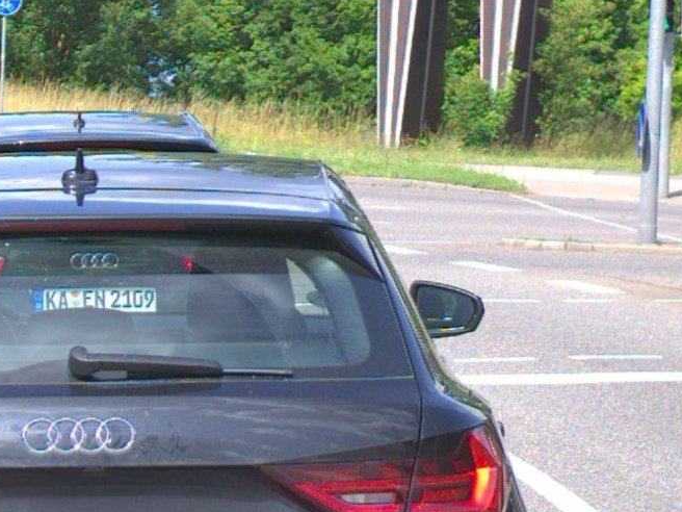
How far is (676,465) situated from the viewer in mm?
14806

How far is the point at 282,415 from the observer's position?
6198mm

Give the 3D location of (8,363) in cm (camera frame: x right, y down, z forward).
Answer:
(-71, 23, 764)

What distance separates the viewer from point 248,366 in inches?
258

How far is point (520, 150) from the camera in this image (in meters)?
57.4

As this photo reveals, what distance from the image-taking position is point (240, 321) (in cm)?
708

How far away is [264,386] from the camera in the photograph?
20.6ft

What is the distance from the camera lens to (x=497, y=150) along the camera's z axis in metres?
57.2

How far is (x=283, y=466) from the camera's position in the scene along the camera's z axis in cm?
618

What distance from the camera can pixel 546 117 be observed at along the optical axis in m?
63.6
